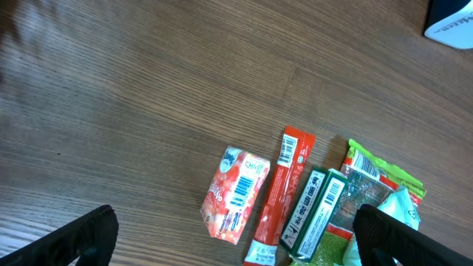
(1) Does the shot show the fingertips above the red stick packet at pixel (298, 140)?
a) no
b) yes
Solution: a
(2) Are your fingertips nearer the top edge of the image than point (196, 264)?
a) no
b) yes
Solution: b
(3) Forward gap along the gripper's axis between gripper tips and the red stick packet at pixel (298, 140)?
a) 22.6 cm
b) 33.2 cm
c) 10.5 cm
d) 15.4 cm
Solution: d
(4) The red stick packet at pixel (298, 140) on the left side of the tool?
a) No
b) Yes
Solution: a
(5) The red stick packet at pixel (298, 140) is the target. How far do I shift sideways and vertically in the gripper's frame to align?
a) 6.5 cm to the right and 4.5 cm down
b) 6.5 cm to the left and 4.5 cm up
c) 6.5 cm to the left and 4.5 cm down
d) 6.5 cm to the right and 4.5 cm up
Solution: a
